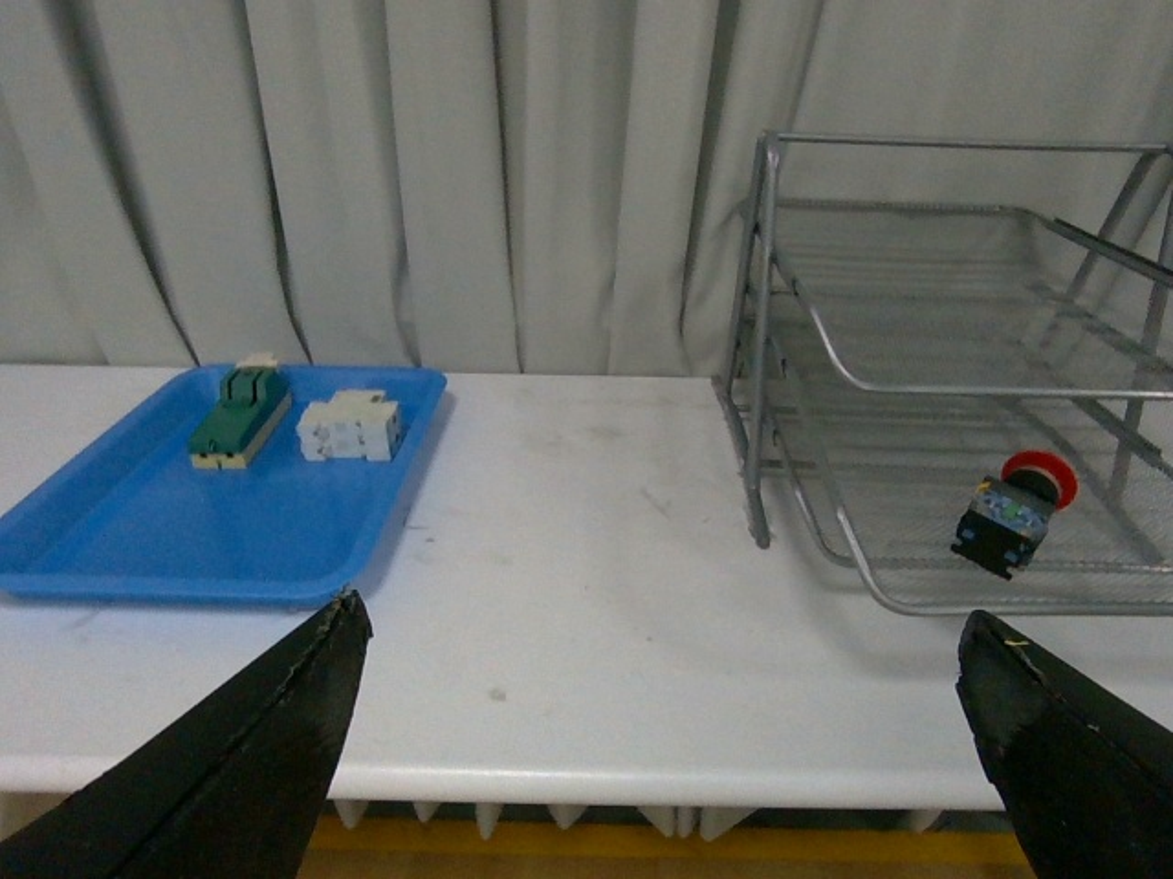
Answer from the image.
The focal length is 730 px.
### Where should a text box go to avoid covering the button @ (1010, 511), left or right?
left

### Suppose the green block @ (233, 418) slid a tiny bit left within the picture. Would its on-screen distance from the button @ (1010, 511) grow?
yes

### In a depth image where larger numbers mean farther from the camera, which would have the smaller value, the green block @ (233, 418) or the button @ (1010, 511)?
the button

